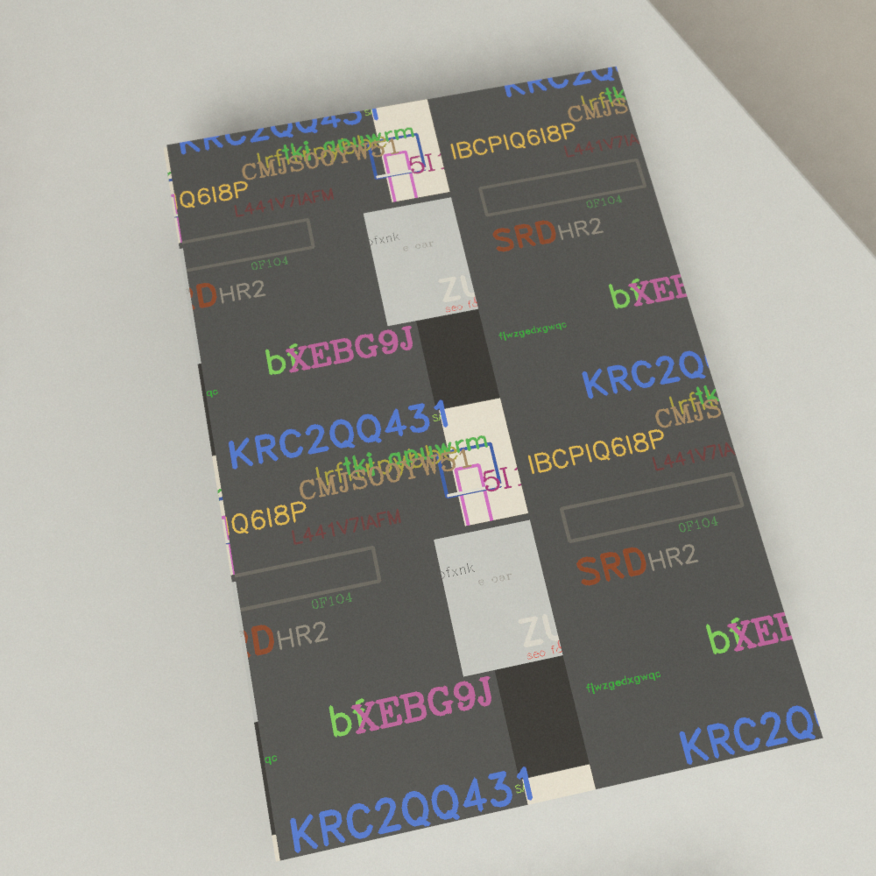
(1) Check whether the distance from the camera to the surface at (423, 470) is below 5 inches.
Solution: no
(2) The book at (470, 464) and the surface at (62, 58): which one is nearer to the camera?
Solution: The closer one is the book at (470, 464).
(3) Give me the depth of the surface at (630, 492). (in inches)
Solution: Maybe 10.0 inches.
(4) The surface at (151, 563) is how far from the camera? (in inches)
Solution: 11.1 inches or so.
(5) Quick check: how far is the surface at (448, 287) from the book at (470, 464)? (in inches)
Solution: About 1.8 inches apart.
(6) As seen in the photo, which lies farther from the camera: the surface at (177, 200) or the surface at (434, 724)?
Solution: It would be the surface at (177, 200).
(7) is the surface at (448, 287) closer than 4.3 inches to the camera
Solution: no
